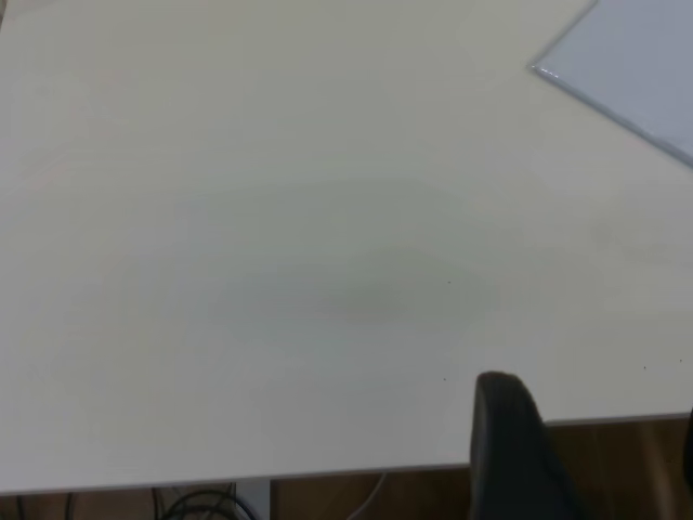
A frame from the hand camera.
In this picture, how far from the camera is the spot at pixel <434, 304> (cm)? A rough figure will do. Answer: 49 cm
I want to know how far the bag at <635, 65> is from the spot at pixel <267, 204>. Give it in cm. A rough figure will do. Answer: 33 cm
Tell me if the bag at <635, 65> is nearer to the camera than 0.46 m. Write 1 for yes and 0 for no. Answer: 0
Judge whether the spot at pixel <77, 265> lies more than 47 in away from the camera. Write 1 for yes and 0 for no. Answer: 0
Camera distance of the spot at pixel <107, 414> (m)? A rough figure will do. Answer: 0.47 m
